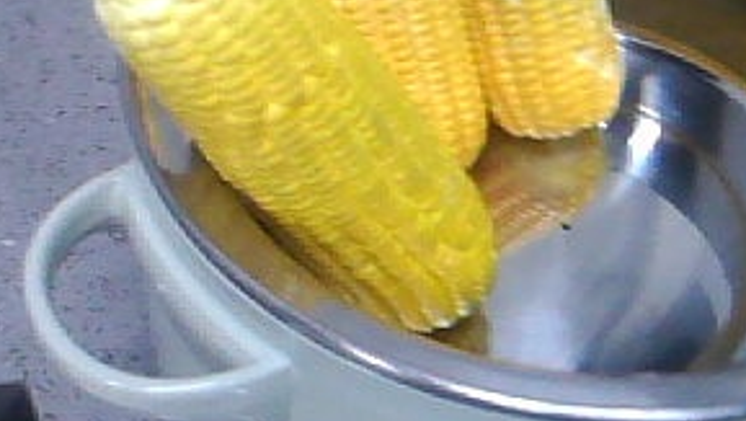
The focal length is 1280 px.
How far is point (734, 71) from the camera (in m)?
0.440
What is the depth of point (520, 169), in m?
0.416
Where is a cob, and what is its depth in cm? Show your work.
Pixel: (282, 94)
Edges: (188, 131), (334, 8)
Size in the image = √((334 − 188)² + (131 − 8)²) = 191 px
Actual size ≈ 4.2 cm
Distance from the camera = focal length × actual size ÷ size in the image = 1280 × 4.2 ÷ 191 = 28.1 cm
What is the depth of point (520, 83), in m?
0.396
